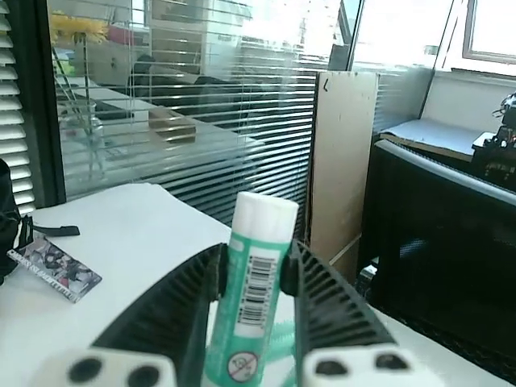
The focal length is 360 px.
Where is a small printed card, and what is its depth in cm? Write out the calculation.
Position in the image: (53, 270)
Edge pixels: (26, 245), (89, 291)
Size in pixels = √((89 - 26)² + (291 - 245)²) = 78 px
Physical size ≈ 9.7 cm
Depth = focal length × physical size / size in pixels = 360 × 9.7 / 78 = 44.8 cm
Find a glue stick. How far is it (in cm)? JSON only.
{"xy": [251, 302], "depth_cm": 13.0}
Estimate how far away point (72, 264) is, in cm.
46.5
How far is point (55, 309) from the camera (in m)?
0.42
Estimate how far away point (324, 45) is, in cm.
109.6
